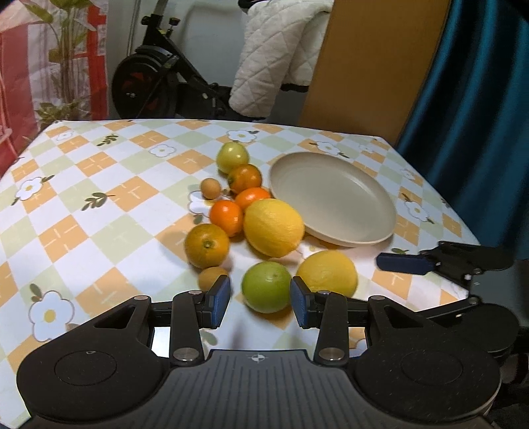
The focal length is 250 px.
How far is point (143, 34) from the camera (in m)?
1.029
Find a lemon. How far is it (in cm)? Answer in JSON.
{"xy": [274, 228], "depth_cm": 23.1}
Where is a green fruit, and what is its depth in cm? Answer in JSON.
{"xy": [265, 285], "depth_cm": 19.0}
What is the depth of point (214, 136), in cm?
42.9
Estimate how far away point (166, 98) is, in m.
1.051
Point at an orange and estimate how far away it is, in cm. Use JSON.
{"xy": [224, 213], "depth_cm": 25.2}
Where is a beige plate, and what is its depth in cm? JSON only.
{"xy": [344, 207], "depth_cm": 33.6}
